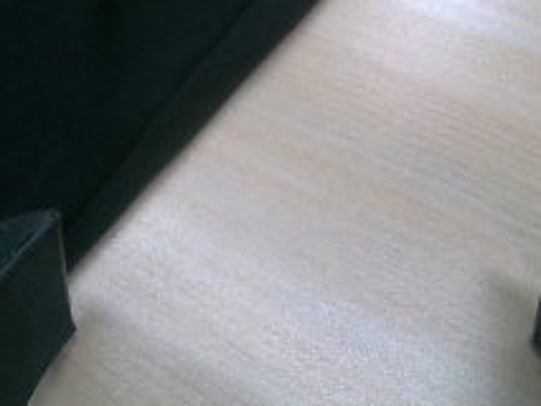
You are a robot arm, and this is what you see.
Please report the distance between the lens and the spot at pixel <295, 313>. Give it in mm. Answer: Estimated at 107 millimeters.
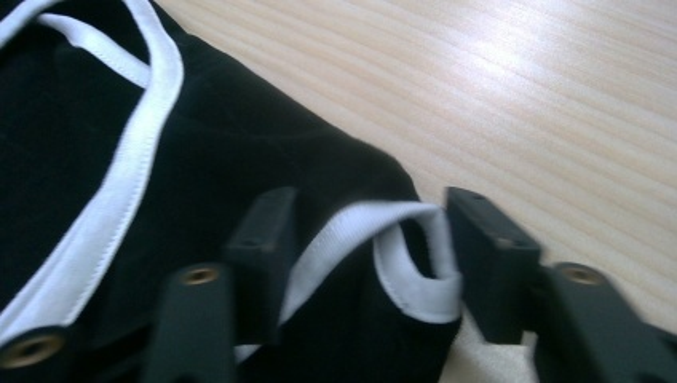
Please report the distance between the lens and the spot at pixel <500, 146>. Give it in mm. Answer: Estimated at 135 millimeters.
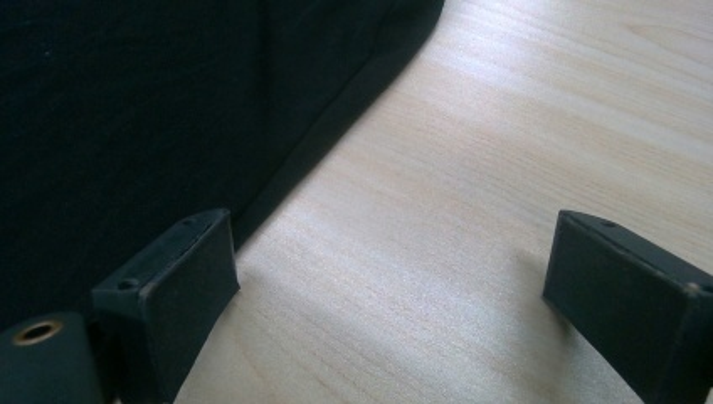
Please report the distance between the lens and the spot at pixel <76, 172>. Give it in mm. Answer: Estimated at 119 millimeters.
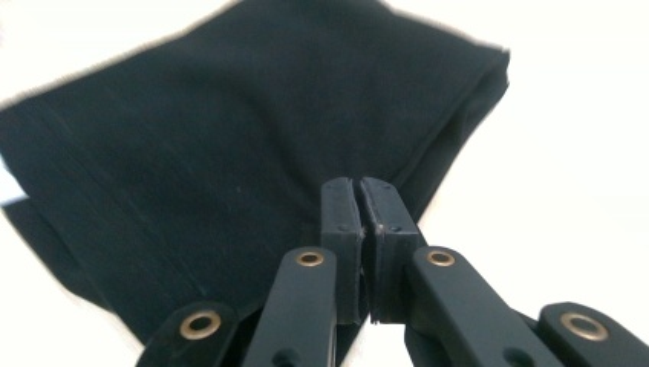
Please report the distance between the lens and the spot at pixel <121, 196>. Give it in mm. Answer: Estimated at 142 millimeters.
